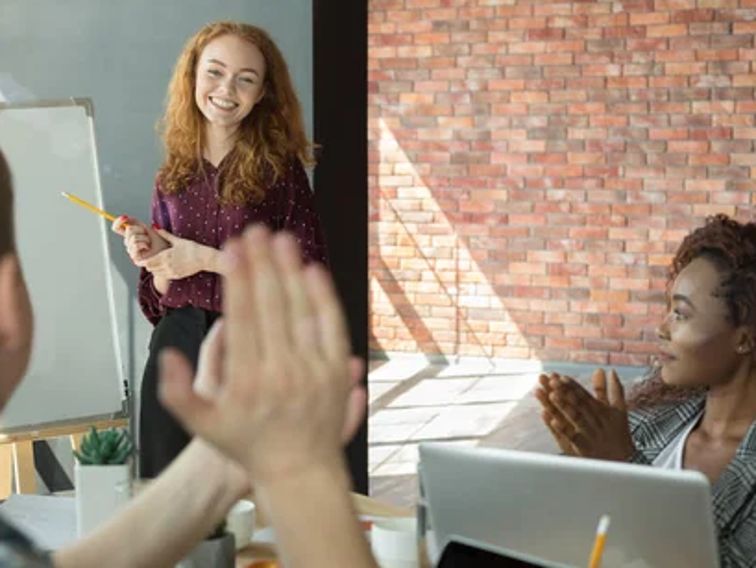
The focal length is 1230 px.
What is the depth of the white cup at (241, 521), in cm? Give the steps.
Edge pixels: (243, 499), (240, 550)
Real size ≈ 7.9 cm
Apparent size = √((243 - 240)² + (550 - 499)²) = 51 px
Distance = focal length × real size / apparent size = 1230 × 7.9 / 51 = 190.5 cm
